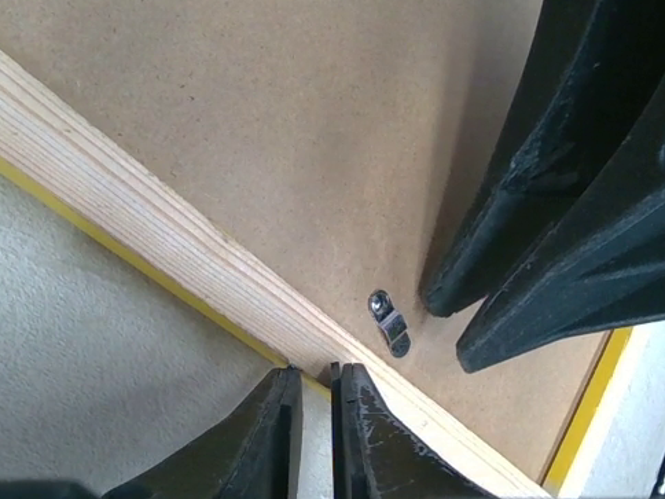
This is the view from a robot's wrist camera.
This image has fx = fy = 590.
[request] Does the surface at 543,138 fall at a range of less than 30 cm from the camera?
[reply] Yes
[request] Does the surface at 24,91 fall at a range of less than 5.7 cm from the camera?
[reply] No
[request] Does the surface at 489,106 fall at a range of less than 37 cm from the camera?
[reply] Yes
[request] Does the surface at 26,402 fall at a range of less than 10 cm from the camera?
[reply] No
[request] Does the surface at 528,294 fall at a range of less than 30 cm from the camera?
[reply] Yes
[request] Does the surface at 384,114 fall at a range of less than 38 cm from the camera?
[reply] Yes
